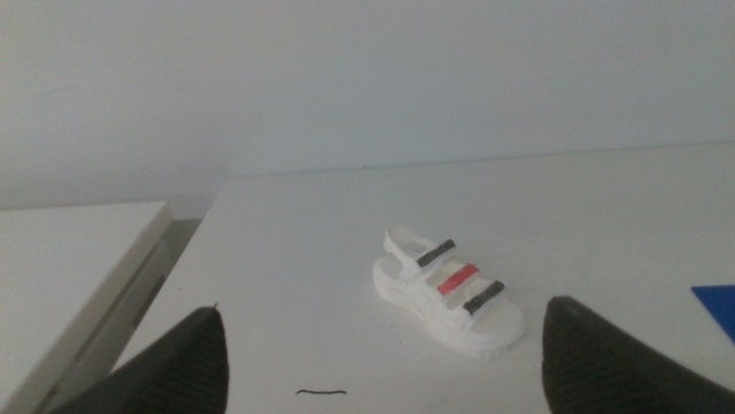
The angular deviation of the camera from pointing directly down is 62 deg.
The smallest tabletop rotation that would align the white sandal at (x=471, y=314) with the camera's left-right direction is 48 deg.
